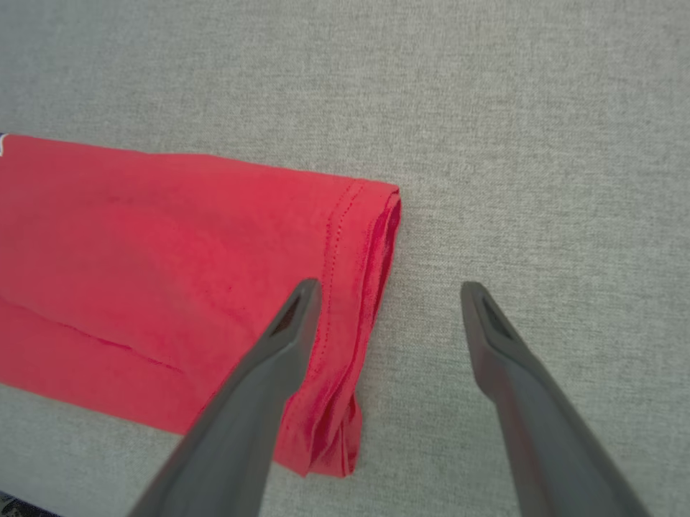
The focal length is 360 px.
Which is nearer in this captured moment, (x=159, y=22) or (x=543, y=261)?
(x=543, y=261)

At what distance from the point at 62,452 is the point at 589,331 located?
26.0 centimetres

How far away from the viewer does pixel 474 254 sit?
5.52 inches

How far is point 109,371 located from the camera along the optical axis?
179 millimetres

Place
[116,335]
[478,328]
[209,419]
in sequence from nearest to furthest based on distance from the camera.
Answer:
1. [209,419]
2. [478,328]
3. [116,335]

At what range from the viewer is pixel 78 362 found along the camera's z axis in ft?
0.606

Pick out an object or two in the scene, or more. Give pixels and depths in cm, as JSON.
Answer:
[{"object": "red hem", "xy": [349, 287], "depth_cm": 12.9}]

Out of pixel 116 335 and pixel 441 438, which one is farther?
pixel 116 335

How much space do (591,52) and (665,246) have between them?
89 mm

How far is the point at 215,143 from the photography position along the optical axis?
178mm

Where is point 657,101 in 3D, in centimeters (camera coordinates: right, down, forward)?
(13.0, -6.6, 13.2)

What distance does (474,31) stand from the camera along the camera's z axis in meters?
0.155

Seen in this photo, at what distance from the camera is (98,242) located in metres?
0.175

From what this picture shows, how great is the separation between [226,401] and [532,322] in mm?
116

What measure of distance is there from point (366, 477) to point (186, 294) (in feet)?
0.359

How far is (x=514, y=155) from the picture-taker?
14.1cm

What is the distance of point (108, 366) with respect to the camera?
0.180 metres

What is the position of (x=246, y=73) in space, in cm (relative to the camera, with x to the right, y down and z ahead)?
(-4.9, -9.3, 18.0)
